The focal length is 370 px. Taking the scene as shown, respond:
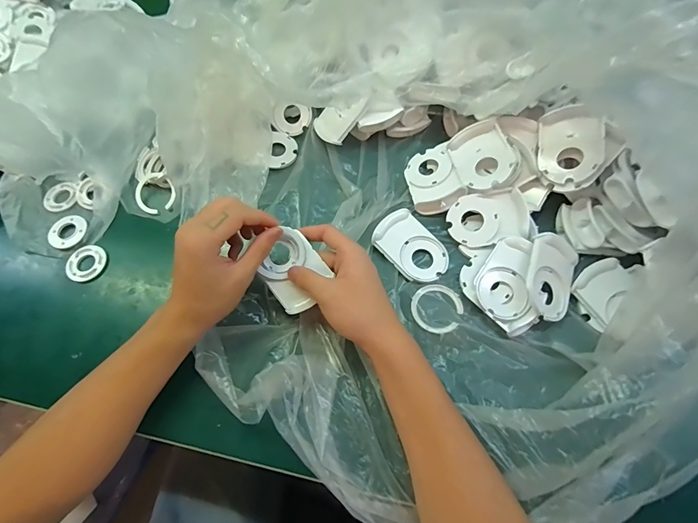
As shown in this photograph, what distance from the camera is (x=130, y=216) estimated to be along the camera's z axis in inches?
17.24

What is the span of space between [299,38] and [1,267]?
0.451 metres

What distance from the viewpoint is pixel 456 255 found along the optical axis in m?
0.409

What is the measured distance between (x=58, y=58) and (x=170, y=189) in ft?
0.535

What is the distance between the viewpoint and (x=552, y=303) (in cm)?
37.1

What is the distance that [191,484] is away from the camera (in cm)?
48.9

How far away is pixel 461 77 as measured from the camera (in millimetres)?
416

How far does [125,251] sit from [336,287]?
0.275 metres

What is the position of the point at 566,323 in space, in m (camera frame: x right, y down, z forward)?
(0.208, 0.059, 0.367)

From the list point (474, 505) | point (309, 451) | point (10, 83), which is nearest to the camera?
point (474, 505)

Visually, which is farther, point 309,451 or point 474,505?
point 309,451

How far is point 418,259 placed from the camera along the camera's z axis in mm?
409

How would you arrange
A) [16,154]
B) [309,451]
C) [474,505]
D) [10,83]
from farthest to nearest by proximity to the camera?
1. [10,83]
2. [16,154]
3. [309,451]
4. [474,505]

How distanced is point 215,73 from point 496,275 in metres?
0.365

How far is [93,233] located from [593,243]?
555 millimetres

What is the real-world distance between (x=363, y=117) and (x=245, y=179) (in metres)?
0.161

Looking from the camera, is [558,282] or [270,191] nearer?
[558,282]

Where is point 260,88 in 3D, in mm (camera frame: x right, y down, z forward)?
(-102, -199, 416)

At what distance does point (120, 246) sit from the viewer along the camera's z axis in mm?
422

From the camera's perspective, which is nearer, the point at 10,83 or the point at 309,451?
the point at 309,451

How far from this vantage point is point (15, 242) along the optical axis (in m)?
0.420

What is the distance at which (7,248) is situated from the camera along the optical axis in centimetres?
42.2

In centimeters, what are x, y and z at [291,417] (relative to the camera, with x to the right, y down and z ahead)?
(-4.9, 13.1, 31.4)
